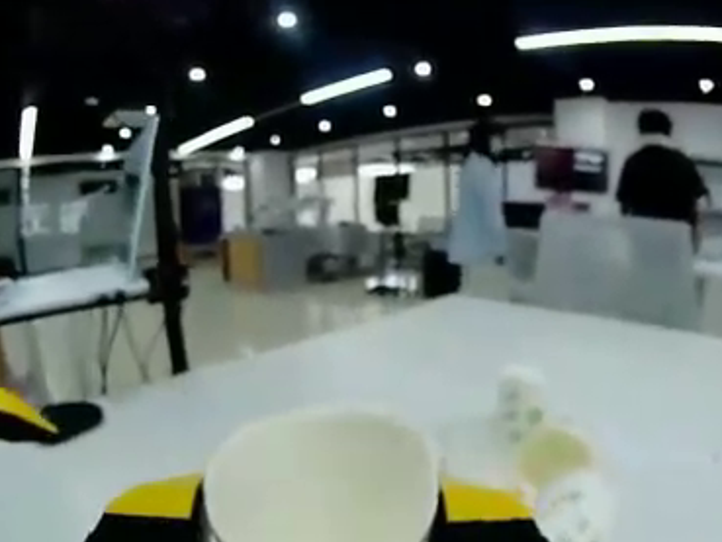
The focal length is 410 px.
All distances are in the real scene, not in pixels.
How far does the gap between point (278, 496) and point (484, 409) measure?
0.457m

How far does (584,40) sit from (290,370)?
3.688m

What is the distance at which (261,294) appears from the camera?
5.236m

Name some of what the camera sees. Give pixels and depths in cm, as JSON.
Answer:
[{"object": "paper cup", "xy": [319, 523], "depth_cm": 7.8}]

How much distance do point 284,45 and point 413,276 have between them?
3.270 meters

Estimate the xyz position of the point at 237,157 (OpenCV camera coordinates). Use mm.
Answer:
(-1759, -1681, 5716)

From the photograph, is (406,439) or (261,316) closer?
(406,439)

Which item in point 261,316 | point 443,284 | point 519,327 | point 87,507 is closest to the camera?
point 87,507

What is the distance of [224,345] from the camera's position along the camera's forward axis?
3.217 metres

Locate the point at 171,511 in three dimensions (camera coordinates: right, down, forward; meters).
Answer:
(-0.040, 0.052, 0.071)

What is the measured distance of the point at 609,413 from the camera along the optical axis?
1.468 ft

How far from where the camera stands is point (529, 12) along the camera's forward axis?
2932 millimetres

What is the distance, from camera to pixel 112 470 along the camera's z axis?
0.325m

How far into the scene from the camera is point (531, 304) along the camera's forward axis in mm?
1089

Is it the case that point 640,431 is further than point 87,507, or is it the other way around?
point 640,431

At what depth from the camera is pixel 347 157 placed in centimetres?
578.7

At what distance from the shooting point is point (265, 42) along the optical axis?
366.5 cm

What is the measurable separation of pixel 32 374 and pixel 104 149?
16.220ft
